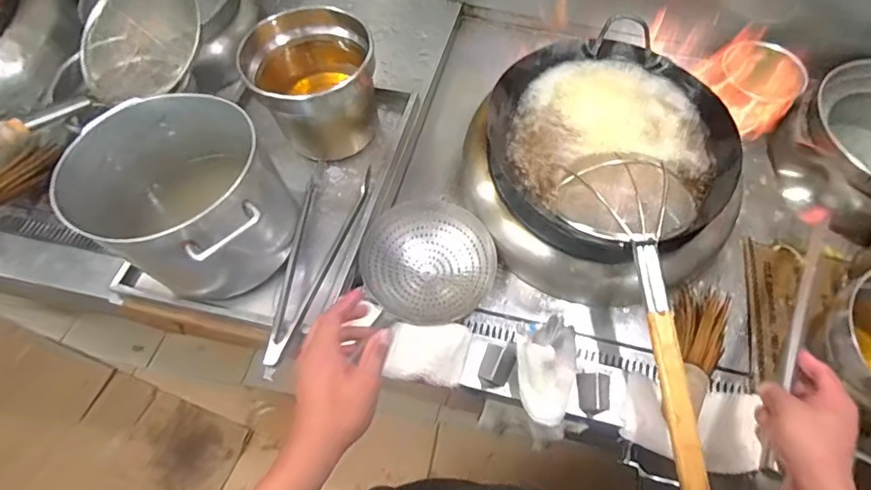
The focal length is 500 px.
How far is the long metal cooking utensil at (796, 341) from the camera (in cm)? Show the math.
Edges: (819, 207), (769, 473)
Real size ≈ 33.2 cm
Apparent size = √((819 − 769)² + (473 − 207)²) = 271 px
Distance = focal length × real size / apparent size = 500 × 33.2 / 271 = 61.3 cm
